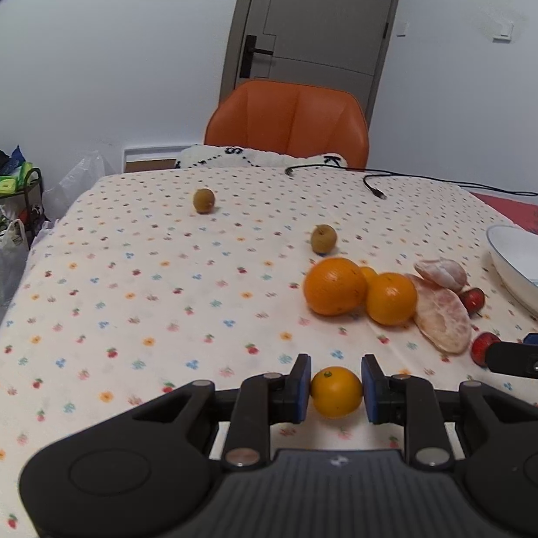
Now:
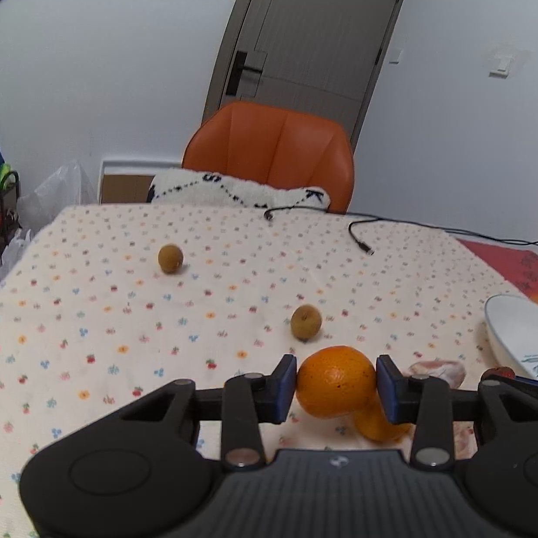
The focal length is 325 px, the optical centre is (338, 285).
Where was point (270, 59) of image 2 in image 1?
[279, 40]
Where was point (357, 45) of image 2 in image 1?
[363, 21]
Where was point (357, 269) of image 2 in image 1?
[371, 209]
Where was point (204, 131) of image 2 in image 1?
[222, 109]
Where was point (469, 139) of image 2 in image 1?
[478, 104]
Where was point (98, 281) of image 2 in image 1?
[140, 222]
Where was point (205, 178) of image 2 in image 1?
[227, 151]
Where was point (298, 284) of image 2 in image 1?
[317, 217]
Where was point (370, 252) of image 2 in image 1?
[383, 197]
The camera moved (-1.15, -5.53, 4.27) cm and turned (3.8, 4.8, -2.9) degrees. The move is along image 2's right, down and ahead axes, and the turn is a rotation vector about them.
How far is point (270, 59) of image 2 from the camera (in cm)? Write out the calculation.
Match in image 1: (279, 40)
Lens distortion: too large to triangulate
Depth ≈ 131.5 cm
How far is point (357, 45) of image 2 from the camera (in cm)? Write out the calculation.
Match in image 1: (363, 21)
Lens distortion: too large to triangulate
Depth ≈ 144.8 cm
